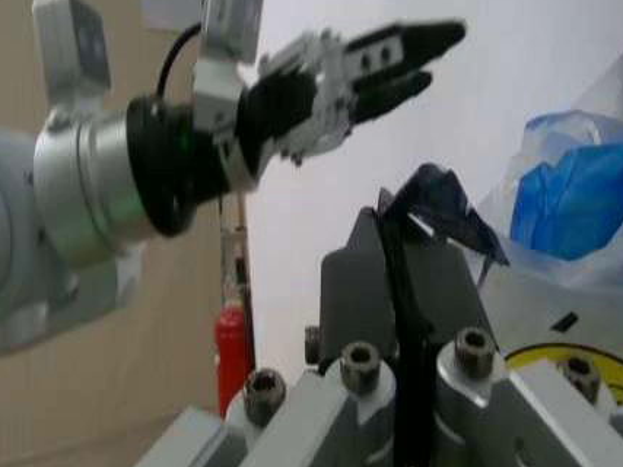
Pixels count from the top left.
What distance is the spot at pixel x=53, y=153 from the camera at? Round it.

Around 28 cm

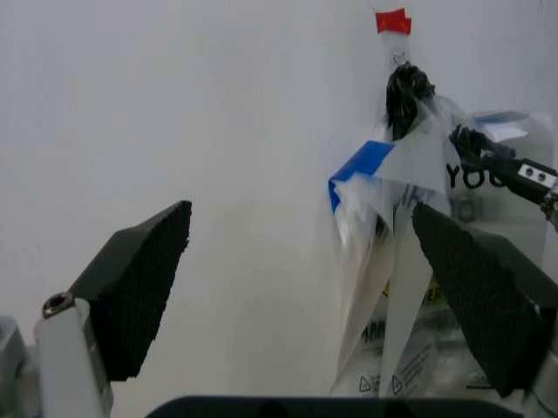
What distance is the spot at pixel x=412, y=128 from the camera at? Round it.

Around 43 cm

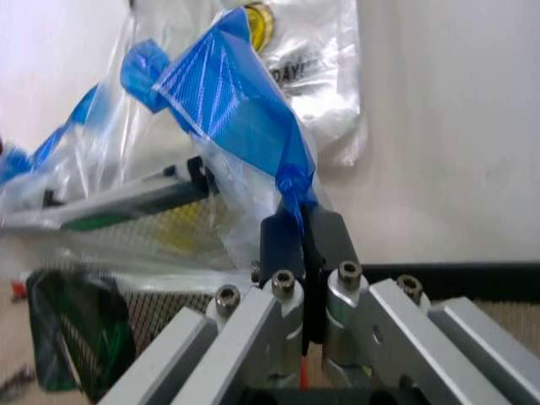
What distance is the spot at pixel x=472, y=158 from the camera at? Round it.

Around 38 cm

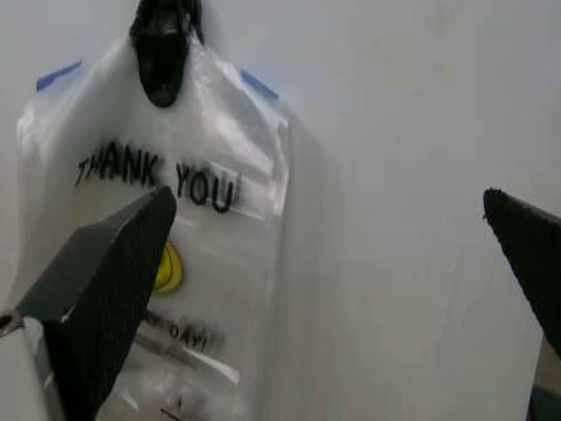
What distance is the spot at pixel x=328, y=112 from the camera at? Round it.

Around 45 cm

